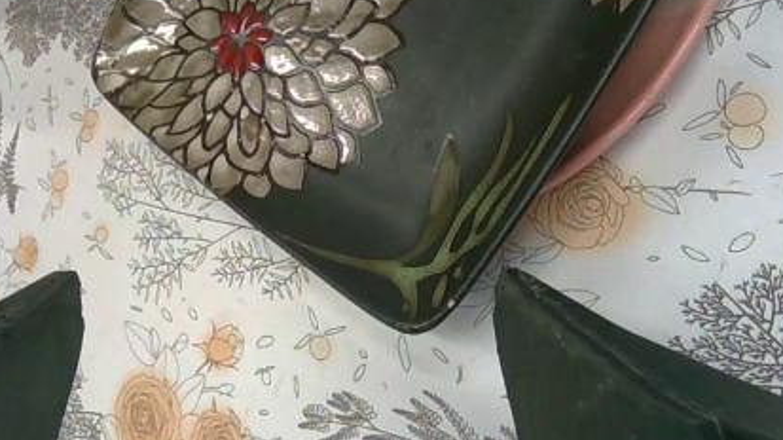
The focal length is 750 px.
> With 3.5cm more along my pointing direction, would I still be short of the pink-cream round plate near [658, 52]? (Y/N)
Y
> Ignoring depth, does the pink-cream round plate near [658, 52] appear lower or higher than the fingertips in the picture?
The pink-cream round plate near [658, 52] is higher in the picture.
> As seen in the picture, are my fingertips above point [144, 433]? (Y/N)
Y.
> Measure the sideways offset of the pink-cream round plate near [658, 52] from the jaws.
Around 10.5cm right.
